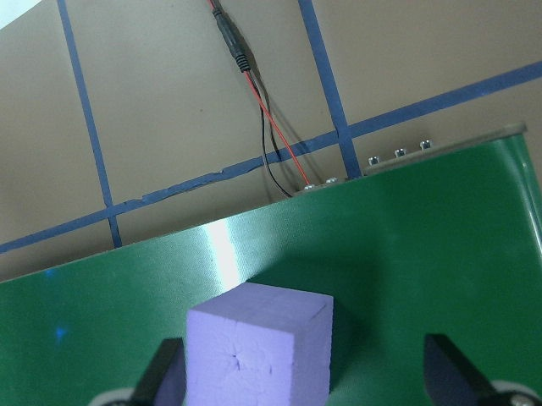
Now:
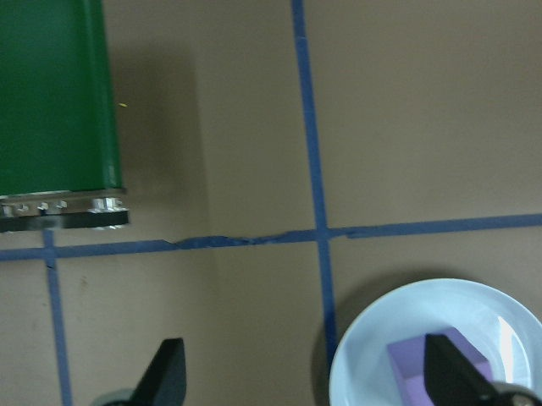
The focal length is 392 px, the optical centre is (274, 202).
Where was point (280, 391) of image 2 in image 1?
out of view
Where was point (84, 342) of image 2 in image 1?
out of view
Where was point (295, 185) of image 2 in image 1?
out of view
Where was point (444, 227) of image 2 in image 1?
out of view
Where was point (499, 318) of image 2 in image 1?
out of view
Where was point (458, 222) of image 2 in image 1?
out of view
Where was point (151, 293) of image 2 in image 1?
out of view
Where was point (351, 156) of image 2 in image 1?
out of view
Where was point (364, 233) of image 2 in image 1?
out of view
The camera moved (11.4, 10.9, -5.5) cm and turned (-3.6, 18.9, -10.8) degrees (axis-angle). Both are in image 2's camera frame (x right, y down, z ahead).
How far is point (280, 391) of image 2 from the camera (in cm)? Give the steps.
Same point in image 1: out of view, so can't triangulate
Estimated depth ≈ 35.4 cm
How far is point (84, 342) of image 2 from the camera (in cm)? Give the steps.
Same point in image 1: out of view, so can't triangulate
Estimated depth ≈ 36.6 cm
